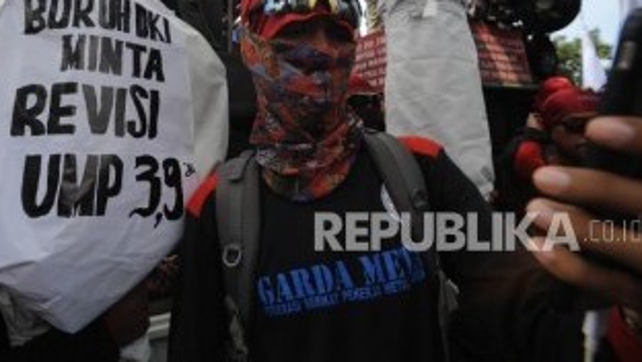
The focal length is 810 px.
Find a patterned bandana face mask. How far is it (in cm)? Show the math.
Pixel: (301, 114)
Edge pixels: (291, 44), (315, 196)
Size in the image = √((315 − 291)² + (196 − 44)²) = 154 px
True size ≈ 30.5 cm
Depth = focal length × true size / size in the image = 810 × 30.5 / 154 = 160.4 cm
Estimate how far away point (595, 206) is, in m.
0.837
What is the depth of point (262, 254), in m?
1.473
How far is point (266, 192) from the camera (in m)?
1.557
